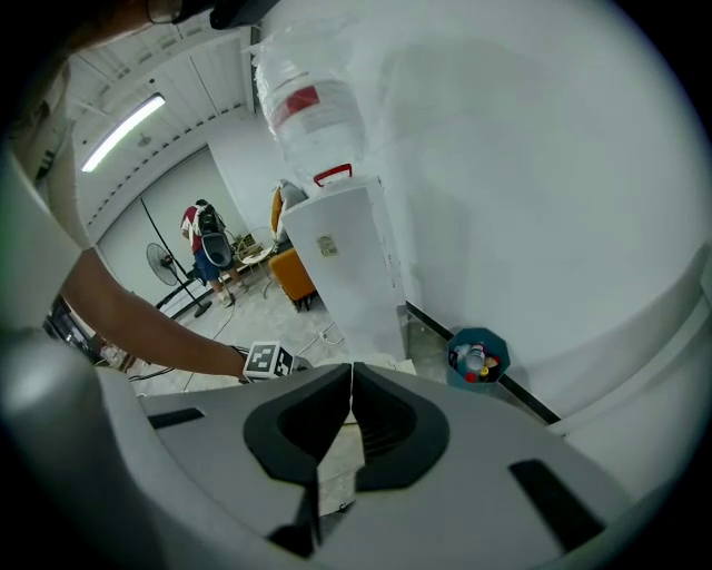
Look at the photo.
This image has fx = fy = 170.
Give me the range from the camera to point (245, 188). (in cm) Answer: 250.7 cm
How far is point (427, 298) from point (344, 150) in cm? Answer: 74.8 cm
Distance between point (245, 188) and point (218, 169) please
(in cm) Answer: 66.8 cm
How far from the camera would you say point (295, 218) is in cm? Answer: 45.8 cm
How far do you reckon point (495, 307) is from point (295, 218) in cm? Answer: 70.4 cm
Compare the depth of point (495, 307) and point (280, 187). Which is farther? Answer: point (280, 187)
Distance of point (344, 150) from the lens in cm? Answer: 37.9 cm
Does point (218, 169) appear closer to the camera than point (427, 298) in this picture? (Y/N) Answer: N
